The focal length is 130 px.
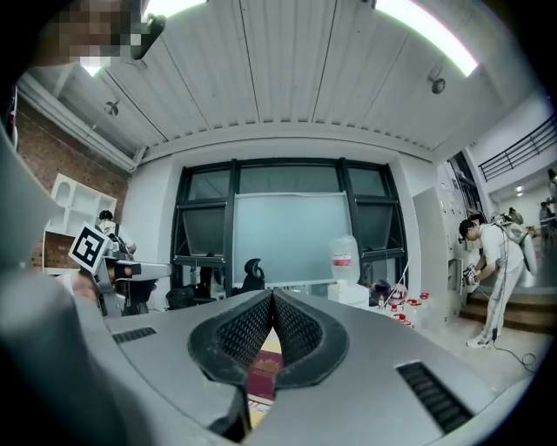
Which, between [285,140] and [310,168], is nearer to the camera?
[285,140]

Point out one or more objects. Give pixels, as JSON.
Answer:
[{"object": "red book", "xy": [264, 374]}]

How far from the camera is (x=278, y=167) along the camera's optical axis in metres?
1.938

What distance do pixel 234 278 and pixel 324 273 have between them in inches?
45.38

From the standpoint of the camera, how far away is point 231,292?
147.5 centimetres

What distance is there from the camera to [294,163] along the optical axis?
187.9cm

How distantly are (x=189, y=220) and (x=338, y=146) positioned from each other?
2.417 metres

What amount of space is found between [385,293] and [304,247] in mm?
1468

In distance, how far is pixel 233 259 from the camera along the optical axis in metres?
1.619

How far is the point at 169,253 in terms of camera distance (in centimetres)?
154.4

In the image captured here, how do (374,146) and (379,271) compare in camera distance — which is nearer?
(374,146)

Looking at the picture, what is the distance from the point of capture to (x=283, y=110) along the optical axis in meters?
1.340

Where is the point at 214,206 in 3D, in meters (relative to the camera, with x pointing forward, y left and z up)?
(1.723, 0.848, 0.239)

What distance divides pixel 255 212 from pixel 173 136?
69.45 inches

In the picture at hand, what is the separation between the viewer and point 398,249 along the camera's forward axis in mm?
1525

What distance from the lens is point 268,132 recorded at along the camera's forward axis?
60.11 inches

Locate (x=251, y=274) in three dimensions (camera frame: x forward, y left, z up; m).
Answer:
(1.200, 0.237, -0.481)
